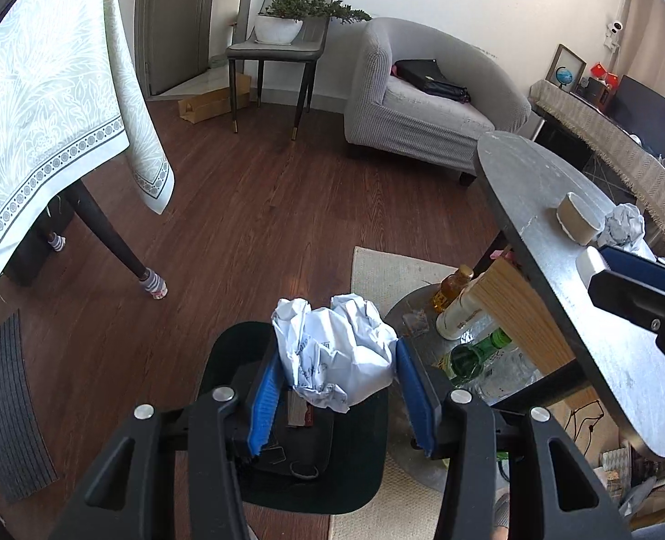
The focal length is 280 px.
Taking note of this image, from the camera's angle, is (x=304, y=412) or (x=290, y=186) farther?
(x=290, y=186)

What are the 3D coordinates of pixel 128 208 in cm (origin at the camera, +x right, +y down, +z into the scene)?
(-73.1, -21.9, 79.6)

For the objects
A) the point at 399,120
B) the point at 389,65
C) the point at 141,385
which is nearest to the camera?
the point at 141,385

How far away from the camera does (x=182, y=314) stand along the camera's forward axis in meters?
0.62

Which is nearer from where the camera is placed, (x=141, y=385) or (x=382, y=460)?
(x=382, y=460)

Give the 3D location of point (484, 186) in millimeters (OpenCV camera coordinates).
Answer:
(120, -66, 193)

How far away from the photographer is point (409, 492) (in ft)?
1.43

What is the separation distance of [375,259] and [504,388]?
54.8 centimetres

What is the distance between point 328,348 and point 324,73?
1.64 metres

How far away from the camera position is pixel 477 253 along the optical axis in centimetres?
92.9

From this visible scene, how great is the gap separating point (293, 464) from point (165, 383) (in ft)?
1.07

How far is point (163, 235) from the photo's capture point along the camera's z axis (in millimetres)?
750

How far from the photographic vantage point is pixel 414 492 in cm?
43.7

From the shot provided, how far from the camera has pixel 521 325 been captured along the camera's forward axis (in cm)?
28.5

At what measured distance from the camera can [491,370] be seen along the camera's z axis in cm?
35.3

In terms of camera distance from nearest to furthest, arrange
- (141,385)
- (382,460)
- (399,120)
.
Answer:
(382,460), (141,385), (399,120)

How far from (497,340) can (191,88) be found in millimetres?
2347

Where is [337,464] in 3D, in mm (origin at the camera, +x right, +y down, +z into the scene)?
(6, 359, 430)

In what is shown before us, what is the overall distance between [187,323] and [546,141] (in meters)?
1.84

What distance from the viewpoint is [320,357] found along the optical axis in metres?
0.10

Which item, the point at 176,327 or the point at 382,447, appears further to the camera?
the point at 176,327

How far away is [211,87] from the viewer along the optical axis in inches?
63.26
